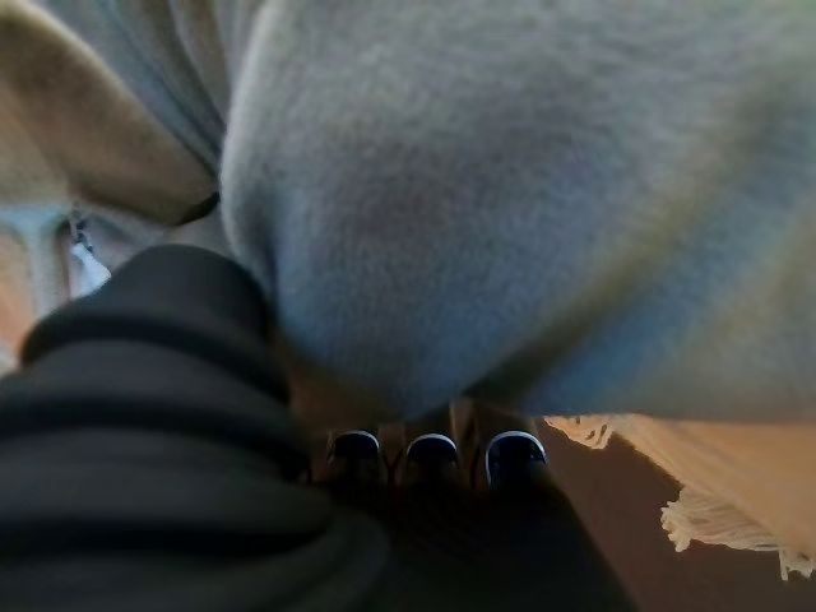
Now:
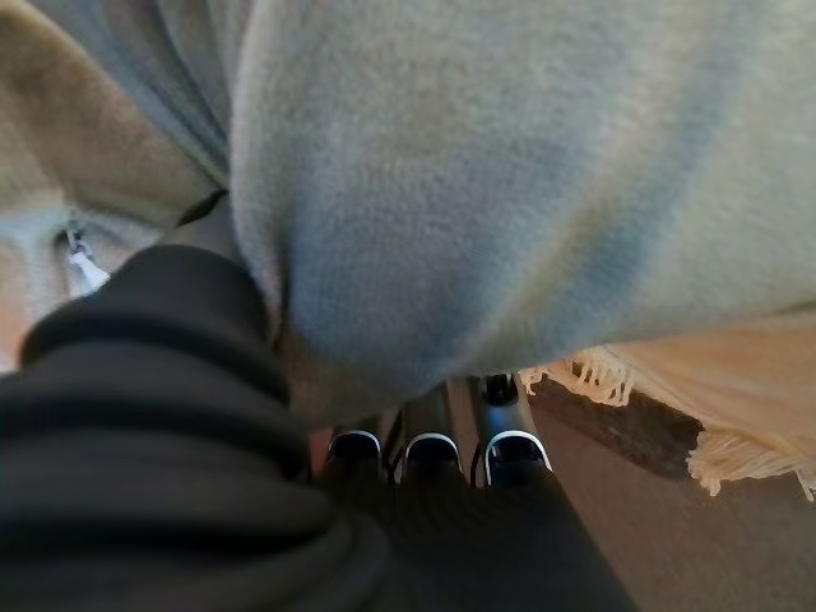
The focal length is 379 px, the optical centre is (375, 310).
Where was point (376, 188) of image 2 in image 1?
moved
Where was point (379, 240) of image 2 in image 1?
moved
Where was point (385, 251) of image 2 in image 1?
moved
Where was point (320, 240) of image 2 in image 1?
moved
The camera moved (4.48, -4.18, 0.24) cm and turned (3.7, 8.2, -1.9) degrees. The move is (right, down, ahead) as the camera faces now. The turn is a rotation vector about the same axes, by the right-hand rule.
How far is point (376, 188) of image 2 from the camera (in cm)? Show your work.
In image 1: it moved, so can't triangulate
Depth ≈ 6.0 cm
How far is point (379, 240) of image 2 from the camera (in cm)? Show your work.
In image 1: it moved, so can't triangulate
Depth ≈ 6.5 cm
